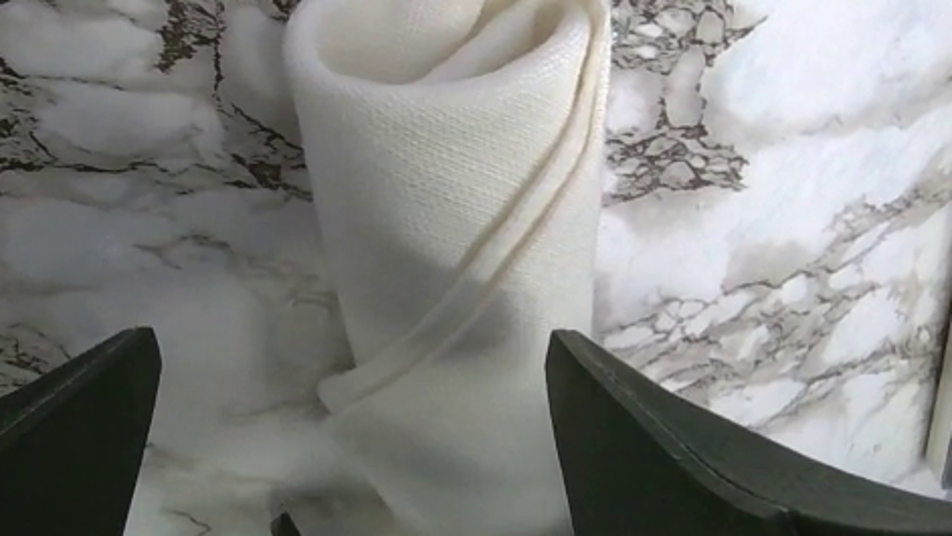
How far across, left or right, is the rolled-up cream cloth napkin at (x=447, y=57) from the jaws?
Right 0.018 m
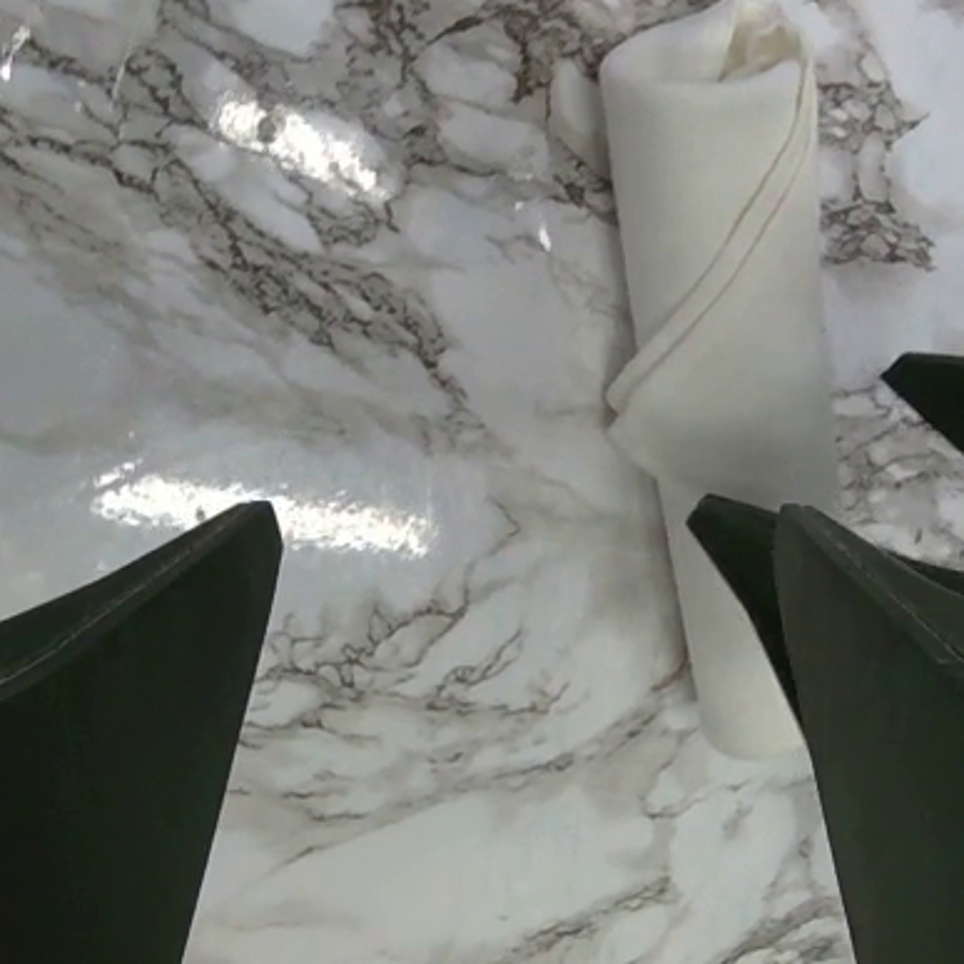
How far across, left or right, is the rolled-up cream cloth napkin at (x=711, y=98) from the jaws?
Right 0.042 m
